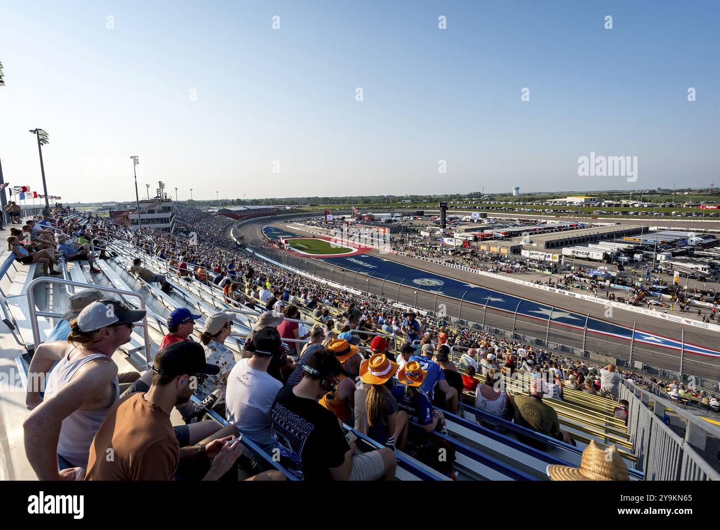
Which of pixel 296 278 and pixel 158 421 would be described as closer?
pixel 158 421

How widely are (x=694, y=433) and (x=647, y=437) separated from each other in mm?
1450

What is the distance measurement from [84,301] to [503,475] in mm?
3900

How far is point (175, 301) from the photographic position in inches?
312

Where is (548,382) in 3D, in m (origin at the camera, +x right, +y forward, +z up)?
(4.20, 8.31, -2.62)

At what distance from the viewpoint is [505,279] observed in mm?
33844

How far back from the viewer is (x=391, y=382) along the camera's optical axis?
4141 mm

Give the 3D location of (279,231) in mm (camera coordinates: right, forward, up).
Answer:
(-16947, 78750, 7096)

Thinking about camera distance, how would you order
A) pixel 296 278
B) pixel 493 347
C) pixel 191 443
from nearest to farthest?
pixel 191 443
pixel 493 347
pixel 296 278

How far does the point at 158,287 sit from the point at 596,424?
30.7ft

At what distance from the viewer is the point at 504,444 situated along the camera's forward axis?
3.85 m

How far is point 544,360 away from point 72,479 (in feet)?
51.4

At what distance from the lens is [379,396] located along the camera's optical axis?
3.02 metres

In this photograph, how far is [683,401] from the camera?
39.0ft

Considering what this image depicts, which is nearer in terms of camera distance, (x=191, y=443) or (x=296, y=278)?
(x=191, y=443)

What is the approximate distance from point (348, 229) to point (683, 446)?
70.0m

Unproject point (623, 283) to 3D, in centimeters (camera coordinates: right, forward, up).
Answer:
(2204, 3112, -151)

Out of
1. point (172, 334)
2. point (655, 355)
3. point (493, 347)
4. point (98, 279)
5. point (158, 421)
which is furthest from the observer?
point (655, 355)

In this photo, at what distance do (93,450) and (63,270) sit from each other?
721cm

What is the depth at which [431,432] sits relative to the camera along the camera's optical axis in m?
3.51

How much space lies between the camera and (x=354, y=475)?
2396 mm
